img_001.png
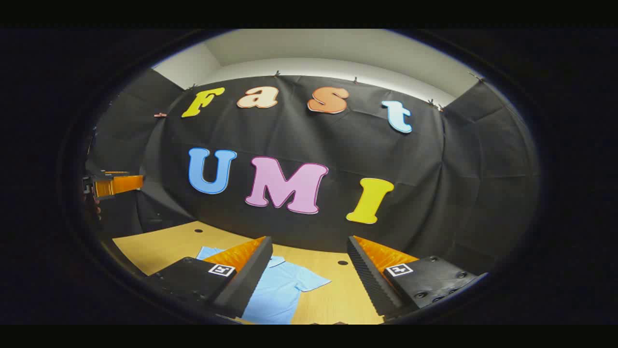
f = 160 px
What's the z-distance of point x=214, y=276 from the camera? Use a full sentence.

Judging by eye, point x=214, y=276 is 0.057 metres from the camera.

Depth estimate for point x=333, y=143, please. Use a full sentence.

Point x=333, y=143 lies at roughly 0.705 metres from the camera.

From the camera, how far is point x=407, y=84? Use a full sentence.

Point x=407, y=84 lies at roughly 0.774 metres from the camera.

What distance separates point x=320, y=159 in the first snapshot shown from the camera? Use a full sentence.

Along the camera's viewing axis, point x=320, y=159 in the first snapshot shown is 0.719 metres out.

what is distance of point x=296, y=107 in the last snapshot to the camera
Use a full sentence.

Seen from the camera, point x=296, y=107 in the last snapshot lies at a depth of 0.698 metres.

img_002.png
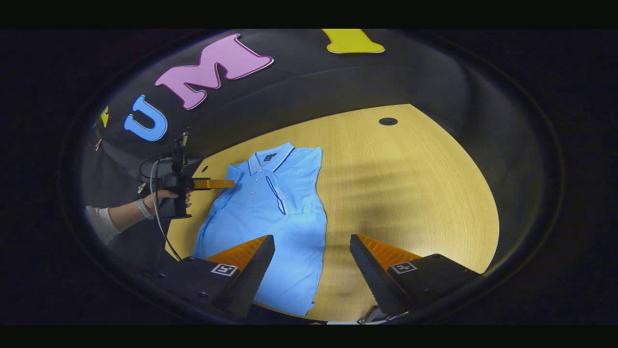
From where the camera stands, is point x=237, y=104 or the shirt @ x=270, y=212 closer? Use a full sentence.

Weighing point x=237, y=104 against the shirt @ x=270, y=212 for camera distance, the nearer is the shirt @ x=270, y=212.

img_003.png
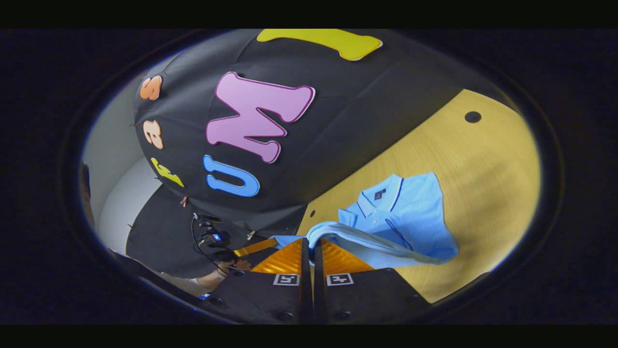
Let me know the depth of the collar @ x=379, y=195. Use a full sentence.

The collar @ x=379, y=195 lies at roughly 0.433 metres from the camera.

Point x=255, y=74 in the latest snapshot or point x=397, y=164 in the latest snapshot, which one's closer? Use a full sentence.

Out of point x=397, y=164 in the latest snapshot and point x=255, y=74 in the latest snapshot, closest to the camera is point x=255, y=74 in the latest snapshot.

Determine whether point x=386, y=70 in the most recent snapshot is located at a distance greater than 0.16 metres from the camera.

Yes.

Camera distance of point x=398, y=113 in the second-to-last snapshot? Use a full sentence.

Looking through the camera, point x=398, y=113 in the second-to-last snapshot is about 0.420 metres away.

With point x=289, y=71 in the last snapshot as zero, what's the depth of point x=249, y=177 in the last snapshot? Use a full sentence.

Relative to the camera, point x=249, y=177 in the last snapshot is deeper than point x=289, y=71 in the last snapshot by 0.366 metres.

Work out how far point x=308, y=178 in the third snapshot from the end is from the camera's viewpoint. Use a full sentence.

The z-distance from the camera to point x=308, y=178 in the third snapshot from the end is 0.729 metres.

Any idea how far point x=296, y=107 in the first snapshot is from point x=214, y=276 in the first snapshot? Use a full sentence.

Point x=296, y=107 in the first snapshot and point x=214, y=276 in the first snapshot are 0.792 metres apart.

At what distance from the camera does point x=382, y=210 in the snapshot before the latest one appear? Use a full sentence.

The range from the camera to point x=382, y=210 in the snapshot before the latest one is 0.262 metres.

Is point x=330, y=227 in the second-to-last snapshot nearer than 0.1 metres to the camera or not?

No.

